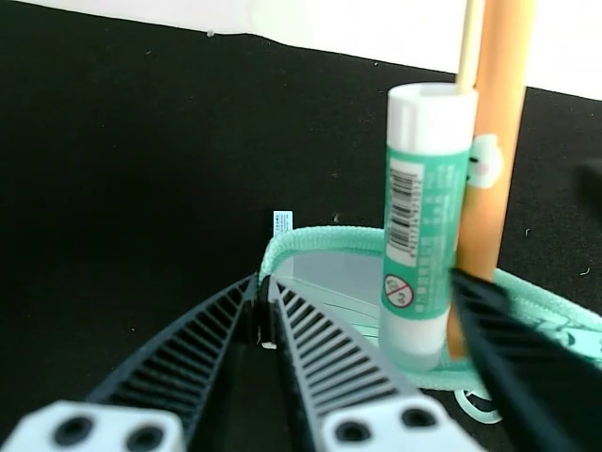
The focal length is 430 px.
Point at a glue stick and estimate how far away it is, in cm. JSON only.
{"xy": [429, 115], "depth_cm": 11.1}
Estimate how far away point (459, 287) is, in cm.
12.8
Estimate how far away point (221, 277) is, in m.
0.296
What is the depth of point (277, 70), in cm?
34.1
